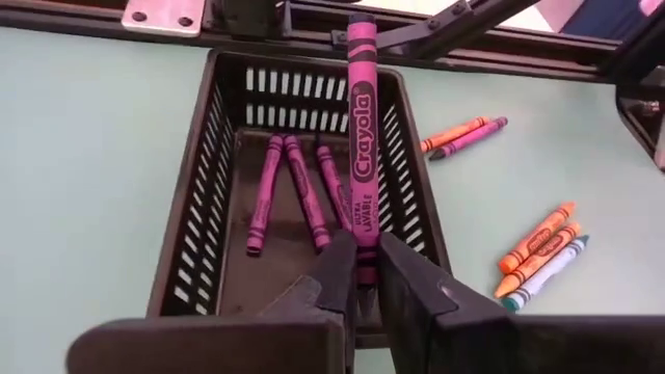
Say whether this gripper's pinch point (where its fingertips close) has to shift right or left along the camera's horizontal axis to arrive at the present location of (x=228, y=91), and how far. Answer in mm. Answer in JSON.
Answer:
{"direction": "left", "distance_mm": 72}

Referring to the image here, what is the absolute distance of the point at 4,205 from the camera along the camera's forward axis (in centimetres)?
16.5

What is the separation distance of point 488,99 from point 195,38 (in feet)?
0.843

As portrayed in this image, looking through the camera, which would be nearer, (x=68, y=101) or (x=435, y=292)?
(x=435, y=292)

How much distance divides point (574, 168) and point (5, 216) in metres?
0.387

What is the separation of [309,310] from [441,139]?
0.217m

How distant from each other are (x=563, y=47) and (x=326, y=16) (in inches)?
10.01

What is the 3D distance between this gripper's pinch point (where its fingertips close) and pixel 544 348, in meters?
0.075

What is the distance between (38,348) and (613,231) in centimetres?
35.5

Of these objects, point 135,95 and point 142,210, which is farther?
point 135,95

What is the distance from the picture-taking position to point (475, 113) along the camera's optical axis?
0.294 meters

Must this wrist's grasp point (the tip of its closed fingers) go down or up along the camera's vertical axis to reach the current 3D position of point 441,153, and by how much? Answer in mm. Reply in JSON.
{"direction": "up", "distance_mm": 46}

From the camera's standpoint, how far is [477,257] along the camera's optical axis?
0.698 ft

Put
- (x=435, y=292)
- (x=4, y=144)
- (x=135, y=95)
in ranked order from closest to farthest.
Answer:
(x=435, y=292)
(x=4, y=144)
(x=135, y=95)

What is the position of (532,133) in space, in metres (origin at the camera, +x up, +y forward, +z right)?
(0.051, 0.303, 0.178)

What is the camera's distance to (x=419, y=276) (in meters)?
0.074

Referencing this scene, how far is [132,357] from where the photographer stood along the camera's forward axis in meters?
0.037

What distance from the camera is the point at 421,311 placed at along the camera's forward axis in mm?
63

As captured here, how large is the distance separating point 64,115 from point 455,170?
0.260m

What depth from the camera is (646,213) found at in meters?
0.276

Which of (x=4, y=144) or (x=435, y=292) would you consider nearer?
(x=435, y=292)

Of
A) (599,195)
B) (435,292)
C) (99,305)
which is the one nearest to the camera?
(435,292)

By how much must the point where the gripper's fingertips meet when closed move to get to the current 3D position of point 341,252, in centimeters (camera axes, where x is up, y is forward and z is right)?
(0.3, -2.2, -0.9)

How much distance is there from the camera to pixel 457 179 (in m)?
0.246

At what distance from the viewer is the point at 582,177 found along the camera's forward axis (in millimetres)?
283

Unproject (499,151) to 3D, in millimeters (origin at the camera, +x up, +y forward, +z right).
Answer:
(32, 277, 135)

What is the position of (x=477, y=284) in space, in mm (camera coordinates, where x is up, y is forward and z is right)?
(-55, 198, 84)
